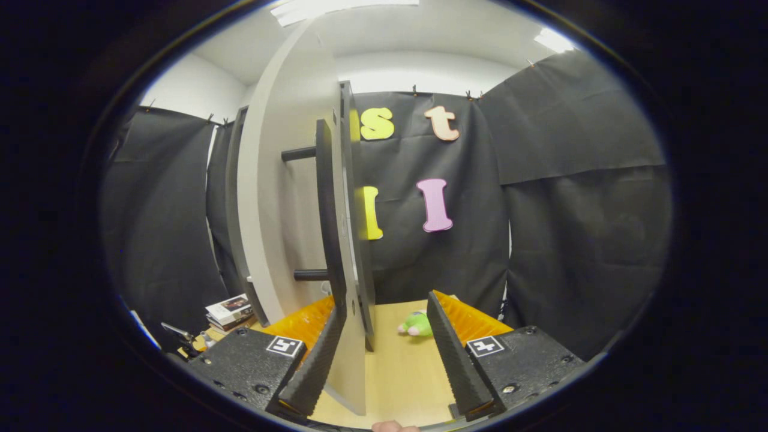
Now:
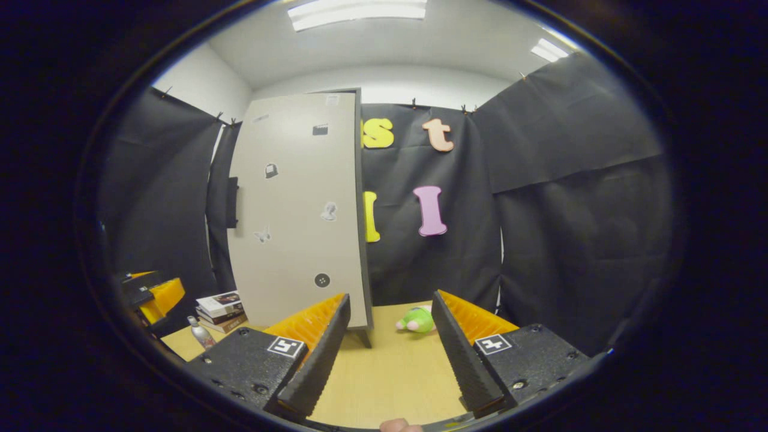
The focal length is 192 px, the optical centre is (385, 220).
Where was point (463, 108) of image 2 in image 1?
[468, 94]
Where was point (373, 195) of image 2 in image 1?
[374, 190]
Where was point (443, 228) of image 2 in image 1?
[448, 223]
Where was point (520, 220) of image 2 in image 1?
[529, 215]
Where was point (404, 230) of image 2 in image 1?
[408, 226]
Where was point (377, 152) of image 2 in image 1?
[376, 143]
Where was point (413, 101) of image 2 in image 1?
[413, 87]
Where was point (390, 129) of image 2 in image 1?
[389, 119]
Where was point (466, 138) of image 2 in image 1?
[472, 126]
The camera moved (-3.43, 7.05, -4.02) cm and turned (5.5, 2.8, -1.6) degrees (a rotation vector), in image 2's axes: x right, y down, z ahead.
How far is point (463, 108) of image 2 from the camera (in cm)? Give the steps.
Same point in image 1: (468, 94)
Lens distortion: too large to triangulate
Estimated depth ≈ 108.3 cm
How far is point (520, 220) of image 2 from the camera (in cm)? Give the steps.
Same point in image 1: (529, 215)
Lens distortion: too large to triangulate
Estimated depth ≈ 85.9 cm
